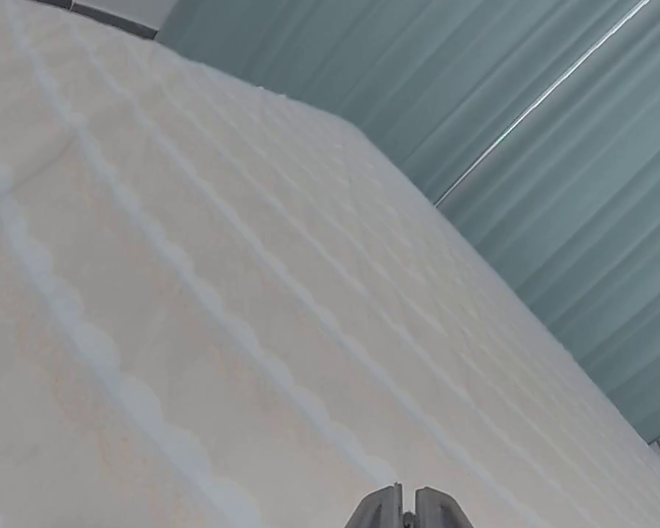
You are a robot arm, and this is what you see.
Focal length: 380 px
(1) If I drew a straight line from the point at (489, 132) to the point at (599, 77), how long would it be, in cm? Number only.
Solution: 42.6
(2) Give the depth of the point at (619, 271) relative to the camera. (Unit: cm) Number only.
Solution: 106.6
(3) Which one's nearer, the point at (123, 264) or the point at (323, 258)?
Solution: point at (123, 264)
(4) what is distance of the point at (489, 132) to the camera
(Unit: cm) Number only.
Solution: 119.7
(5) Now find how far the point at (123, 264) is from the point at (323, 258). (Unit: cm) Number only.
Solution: 18.4
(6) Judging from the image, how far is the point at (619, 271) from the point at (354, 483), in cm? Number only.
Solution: 131.9
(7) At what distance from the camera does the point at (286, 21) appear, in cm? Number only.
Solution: 147.1
